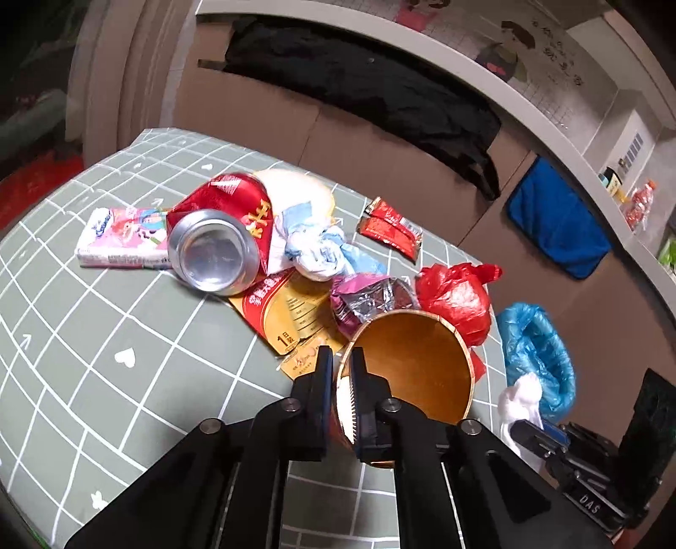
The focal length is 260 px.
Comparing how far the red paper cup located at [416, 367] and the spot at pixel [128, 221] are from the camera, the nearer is the red paper cup located at [416, 367].
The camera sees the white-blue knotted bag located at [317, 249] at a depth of 7.5 inches.
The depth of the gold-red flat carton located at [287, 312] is 7.7 inches.
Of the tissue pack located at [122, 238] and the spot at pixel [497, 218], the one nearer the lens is the tissue pack located at [122, 238].
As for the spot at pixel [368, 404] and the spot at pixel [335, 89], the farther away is the spot at pixel [335, 89].
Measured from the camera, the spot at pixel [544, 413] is 10.7 inches away.
